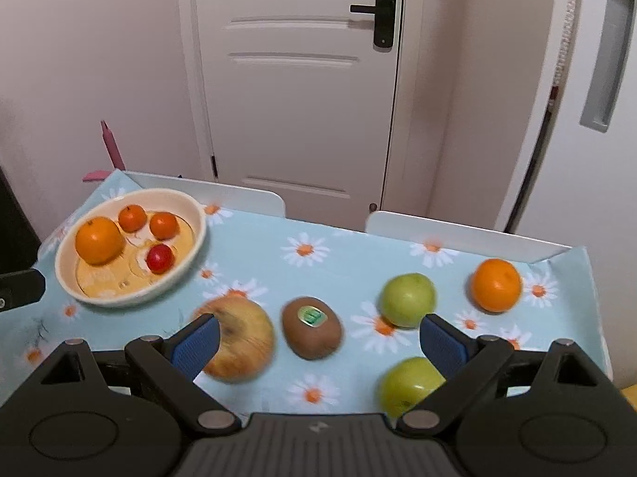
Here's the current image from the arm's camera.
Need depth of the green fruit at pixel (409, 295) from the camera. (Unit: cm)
About 30.2 centimetres from the camera.

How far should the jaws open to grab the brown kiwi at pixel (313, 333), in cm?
Probably around 4.8 centimetres.

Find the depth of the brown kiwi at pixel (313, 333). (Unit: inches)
Roughly 11.1 inches.

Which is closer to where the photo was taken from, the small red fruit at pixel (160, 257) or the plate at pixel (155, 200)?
The small red fruit is nearer.

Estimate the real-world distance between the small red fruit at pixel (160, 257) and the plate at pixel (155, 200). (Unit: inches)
approx 4.9 inches

